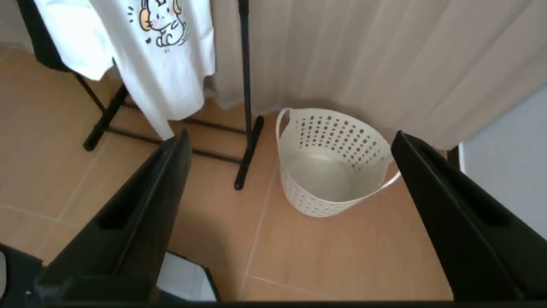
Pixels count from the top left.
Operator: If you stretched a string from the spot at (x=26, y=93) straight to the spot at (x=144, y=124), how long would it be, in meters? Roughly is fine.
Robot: 0.64
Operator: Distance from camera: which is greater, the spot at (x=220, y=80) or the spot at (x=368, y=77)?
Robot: spot at (x=220, y=80)
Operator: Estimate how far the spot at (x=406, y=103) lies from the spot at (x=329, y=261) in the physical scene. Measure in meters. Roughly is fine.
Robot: 0.72
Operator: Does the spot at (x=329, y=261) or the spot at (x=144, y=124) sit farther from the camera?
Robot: spot at (x=144, y=124)
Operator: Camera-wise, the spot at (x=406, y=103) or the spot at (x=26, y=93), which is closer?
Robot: spot at (x=406, y=103)
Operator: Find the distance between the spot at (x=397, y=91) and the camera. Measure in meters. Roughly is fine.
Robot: 1.09
